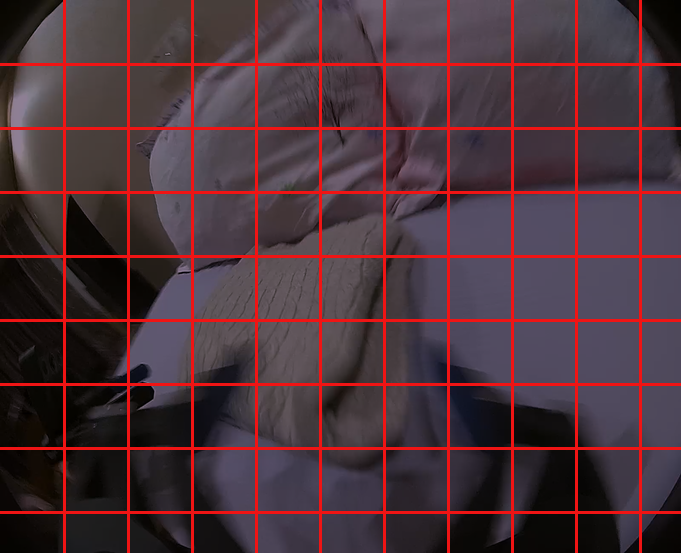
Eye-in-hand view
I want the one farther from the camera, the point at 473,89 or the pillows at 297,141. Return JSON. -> {"value": "pillows at 297,141"}
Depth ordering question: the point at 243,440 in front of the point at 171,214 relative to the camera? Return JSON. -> {"value": true}
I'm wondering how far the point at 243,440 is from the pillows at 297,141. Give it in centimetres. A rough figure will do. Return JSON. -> {"value_cm": 35}
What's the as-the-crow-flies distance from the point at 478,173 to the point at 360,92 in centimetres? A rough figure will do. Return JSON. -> {"value_cm": 17}
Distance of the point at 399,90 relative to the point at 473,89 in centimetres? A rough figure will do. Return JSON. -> {"value_cm": 10}
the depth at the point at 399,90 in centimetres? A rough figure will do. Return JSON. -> {"value_cm": 25}
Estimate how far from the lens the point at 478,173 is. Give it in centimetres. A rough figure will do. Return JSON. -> {"value_cm": 26}
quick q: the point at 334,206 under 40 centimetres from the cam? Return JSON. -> {"value": true}
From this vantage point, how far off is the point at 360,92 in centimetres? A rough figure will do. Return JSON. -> {"value_cm": 26}
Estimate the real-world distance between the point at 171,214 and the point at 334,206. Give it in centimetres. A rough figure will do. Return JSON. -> {"value_cm": 35}
